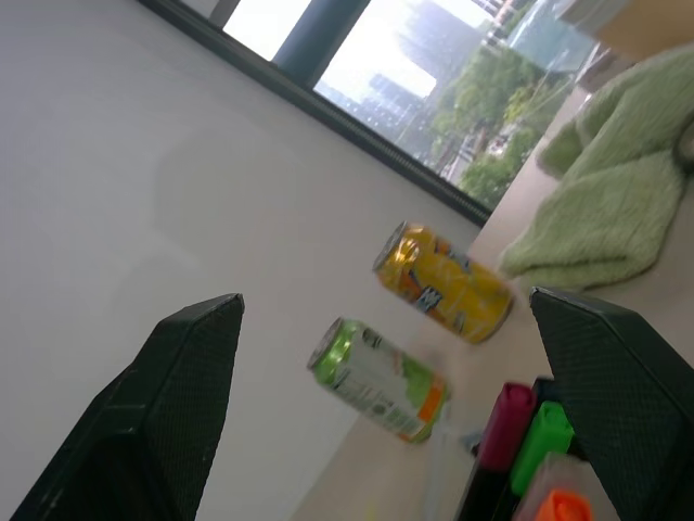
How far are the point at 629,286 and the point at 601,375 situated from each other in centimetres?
19.3

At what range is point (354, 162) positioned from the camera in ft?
2.226

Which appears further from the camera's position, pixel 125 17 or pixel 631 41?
pixel 125 17

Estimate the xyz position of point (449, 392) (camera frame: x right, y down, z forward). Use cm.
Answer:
(8.1, 10.2, 33.7)

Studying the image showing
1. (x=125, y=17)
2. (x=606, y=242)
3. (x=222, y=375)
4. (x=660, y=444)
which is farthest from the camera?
(x=125, y=17)

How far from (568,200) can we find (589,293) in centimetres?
6.0

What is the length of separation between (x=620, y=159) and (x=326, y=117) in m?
0.491

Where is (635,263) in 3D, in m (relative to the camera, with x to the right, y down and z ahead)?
(0.154, 0.000, 0.226)

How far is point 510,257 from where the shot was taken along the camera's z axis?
1.007 ft

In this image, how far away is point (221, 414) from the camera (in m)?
0.087

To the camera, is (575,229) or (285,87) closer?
(575,229)

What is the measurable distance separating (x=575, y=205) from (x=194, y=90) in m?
0.550

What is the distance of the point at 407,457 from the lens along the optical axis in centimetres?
34.1

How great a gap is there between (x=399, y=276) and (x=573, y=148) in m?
0.166

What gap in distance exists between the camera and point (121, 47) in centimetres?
59.3

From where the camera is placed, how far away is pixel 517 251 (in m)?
0.297

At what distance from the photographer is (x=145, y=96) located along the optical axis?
60.2 centimetres

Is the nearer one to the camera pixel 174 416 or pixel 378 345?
pixel 174 416

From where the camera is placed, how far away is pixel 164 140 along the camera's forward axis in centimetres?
60.9

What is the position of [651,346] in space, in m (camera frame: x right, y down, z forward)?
(0.049, 0.013, 0.068)

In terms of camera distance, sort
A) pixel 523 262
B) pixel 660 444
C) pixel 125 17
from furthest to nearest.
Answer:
pixel 125 17, pixel 523 262, pixel 660 444

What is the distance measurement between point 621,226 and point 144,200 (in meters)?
0.576

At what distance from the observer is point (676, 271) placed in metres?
0.211
